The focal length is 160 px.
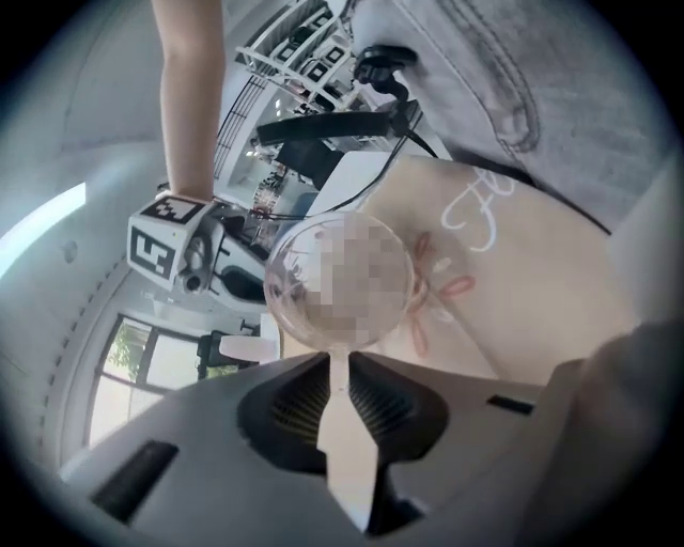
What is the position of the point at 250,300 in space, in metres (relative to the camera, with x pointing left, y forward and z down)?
(0.099, 0.167, 0.032)

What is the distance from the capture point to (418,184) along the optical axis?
0.597ft

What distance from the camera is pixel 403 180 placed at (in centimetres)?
20.4

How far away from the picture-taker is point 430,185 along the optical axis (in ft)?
0.551

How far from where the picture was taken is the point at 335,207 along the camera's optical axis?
1.053 ft

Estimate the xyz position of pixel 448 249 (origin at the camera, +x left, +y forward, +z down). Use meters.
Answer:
(-0.102, 0.133, -0.022)

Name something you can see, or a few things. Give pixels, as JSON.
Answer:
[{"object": "cup", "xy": [342, 282]}]

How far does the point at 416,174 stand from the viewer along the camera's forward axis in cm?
19.0

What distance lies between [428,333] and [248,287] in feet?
0.601

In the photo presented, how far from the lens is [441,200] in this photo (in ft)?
0.496

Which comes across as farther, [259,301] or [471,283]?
[259,301]

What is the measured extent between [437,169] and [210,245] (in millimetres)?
273

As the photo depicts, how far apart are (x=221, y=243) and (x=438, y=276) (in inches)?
8.07

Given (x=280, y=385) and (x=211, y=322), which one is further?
(x=211, y=322)

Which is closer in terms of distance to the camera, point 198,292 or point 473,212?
point 473,212

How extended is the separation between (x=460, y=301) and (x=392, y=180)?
20.0cm

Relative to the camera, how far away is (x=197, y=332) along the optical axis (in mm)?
1684

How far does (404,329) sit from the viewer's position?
0.140 meters
